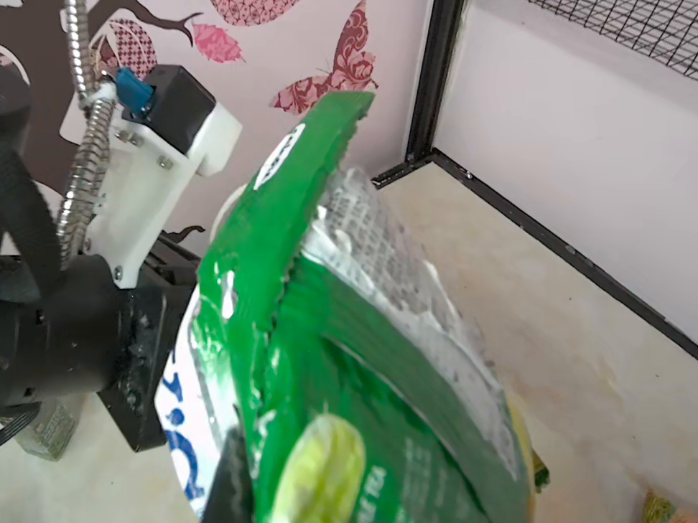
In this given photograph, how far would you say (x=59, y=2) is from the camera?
36.3 cm

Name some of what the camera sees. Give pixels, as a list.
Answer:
- green snack packet [353,364]

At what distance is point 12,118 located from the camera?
4.94 inches

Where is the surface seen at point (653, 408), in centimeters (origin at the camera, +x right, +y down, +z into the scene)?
(30.0, 13.2, 59.6)

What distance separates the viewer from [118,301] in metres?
0.20

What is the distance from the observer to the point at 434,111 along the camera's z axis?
794 mm

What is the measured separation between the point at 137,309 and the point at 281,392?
0.14 m

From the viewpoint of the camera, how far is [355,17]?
60.0 cm

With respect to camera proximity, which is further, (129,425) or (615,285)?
(615,285)

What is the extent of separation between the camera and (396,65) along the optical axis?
0.71m

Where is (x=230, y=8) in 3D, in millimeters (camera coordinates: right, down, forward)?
(-127, -257, 477)

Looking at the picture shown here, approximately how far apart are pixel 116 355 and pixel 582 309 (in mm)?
594

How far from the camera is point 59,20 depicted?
372 millimetres

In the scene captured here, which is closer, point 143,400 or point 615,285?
point 143,400

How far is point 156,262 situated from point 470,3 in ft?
2.08

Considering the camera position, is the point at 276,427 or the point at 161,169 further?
the point at 161,169

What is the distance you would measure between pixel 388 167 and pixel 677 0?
0.44 m

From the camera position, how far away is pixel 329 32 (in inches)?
23.16
